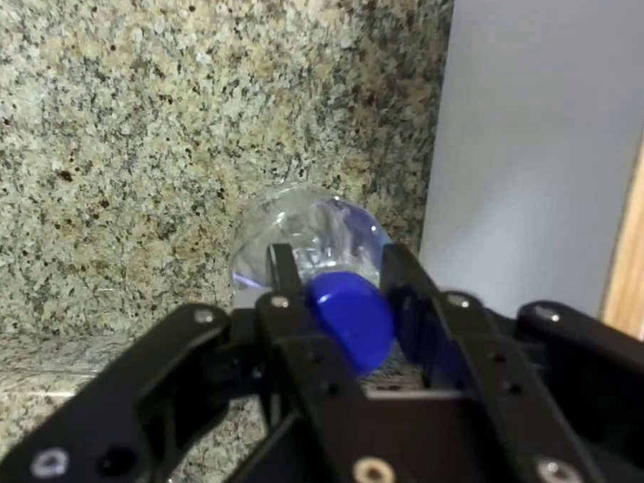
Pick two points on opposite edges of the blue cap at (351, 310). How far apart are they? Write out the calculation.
Real span ≈ 3.1 cm
Opposite edges: (322, 273), (387, 357)
Span in the image = sqrt((387 - 322)^2 + (357 - 273)^2) = 106 px
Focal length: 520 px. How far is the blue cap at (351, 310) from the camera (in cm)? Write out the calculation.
Depth = focal length * real span / span in the image = 520 * 3.1 / 106 = 15.2 cm
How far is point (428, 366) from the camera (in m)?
0.131
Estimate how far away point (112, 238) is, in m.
0.484
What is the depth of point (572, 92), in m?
0.259
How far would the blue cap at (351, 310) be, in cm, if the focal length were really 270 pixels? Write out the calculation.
Depth = focal length * real span / span in the image = 270 * 3.1 / 106 = 7.9 cm
